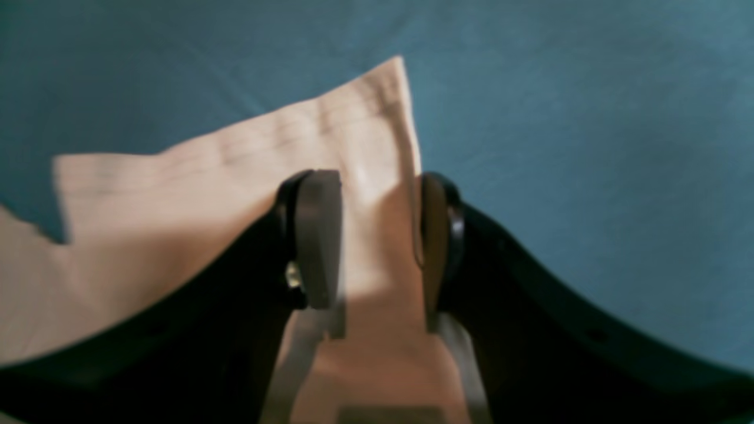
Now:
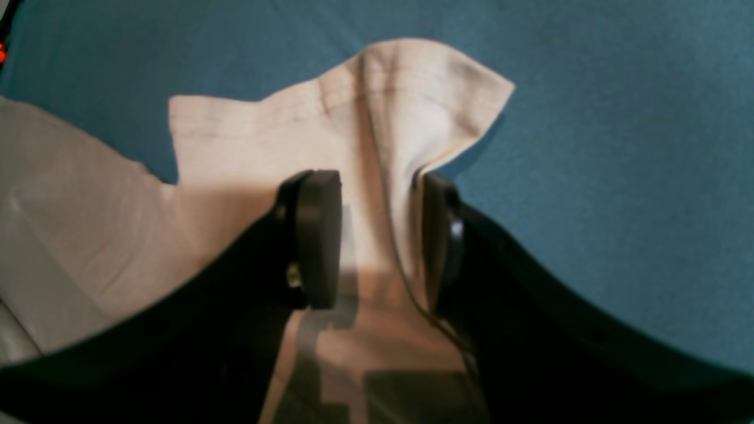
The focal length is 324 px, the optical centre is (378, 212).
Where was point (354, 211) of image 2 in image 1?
hidden
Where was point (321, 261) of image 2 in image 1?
on the gripper
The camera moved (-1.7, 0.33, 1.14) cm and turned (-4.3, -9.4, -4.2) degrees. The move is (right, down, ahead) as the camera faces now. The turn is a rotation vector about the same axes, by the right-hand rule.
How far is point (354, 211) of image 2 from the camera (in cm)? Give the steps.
Match in image 1: hidden, so can't triangulate
Depth ≈ 12.4 cm
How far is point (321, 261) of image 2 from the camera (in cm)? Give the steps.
Match in image 1: it moves with the camera, so can't triangulate
Depth ≈ 9.0 cm
